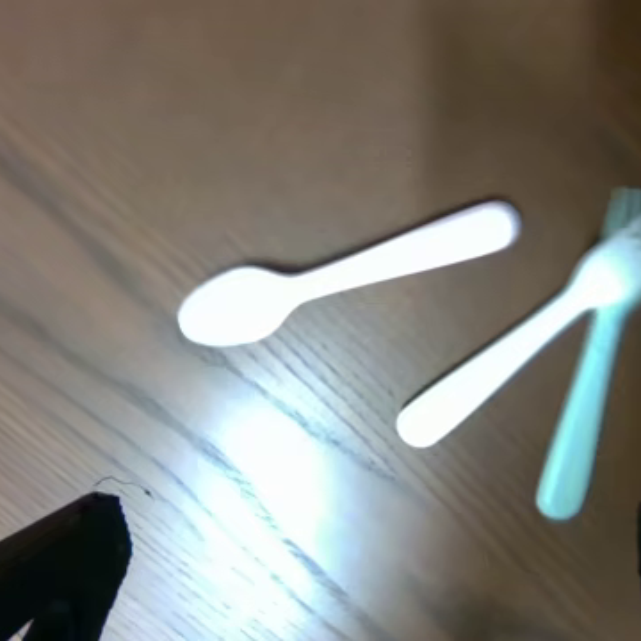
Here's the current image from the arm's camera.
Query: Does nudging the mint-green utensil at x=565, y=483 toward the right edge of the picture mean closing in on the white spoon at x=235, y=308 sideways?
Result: No.
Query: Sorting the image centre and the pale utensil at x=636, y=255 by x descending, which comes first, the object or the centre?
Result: The object.
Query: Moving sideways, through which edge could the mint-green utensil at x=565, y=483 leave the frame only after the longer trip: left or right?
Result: Left.
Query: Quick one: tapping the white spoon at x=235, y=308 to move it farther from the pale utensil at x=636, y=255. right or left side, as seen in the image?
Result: Right.
